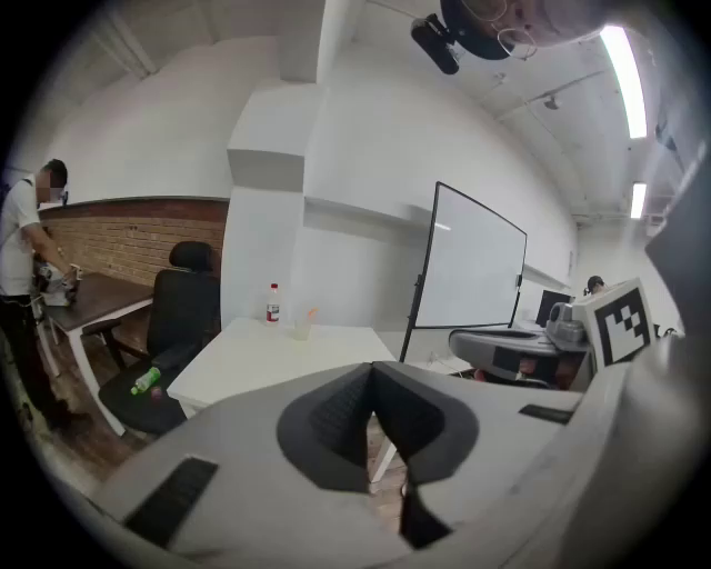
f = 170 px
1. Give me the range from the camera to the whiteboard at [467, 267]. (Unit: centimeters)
93 cm.
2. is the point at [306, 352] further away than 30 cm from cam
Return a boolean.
True
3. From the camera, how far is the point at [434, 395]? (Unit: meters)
0.06 m.
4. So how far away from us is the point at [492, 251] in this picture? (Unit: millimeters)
980 mm.
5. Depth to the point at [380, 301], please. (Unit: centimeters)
115 cm.
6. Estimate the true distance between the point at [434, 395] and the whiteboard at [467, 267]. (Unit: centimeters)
108 cm.
